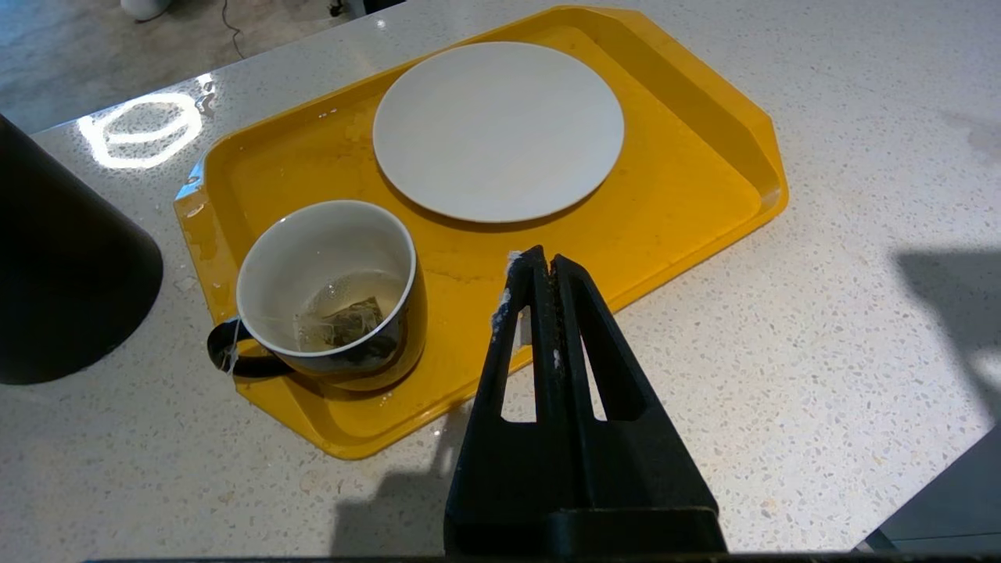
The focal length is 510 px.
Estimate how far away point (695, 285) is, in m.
0.362
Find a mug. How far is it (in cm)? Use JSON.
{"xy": [328, 297], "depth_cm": 31.4}
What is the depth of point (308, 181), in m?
0.412
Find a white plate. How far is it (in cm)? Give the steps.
Location: (497, 130)
Edges: (371, 132), (625, 132)
Size in the image = 625 − 371 = 254 px
Actual size ≈ 20.4 cm
Depth = focal length × actual size ÷ size in the image = 510 × 20.4 ÷ 254 = 41.0 cm
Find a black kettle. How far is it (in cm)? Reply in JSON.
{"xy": [62, 265], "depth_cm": 29.8}
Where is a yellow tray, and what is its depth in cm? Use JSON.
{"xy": [688, 180], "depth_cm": 40.8}
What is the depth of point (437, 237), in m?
0.382
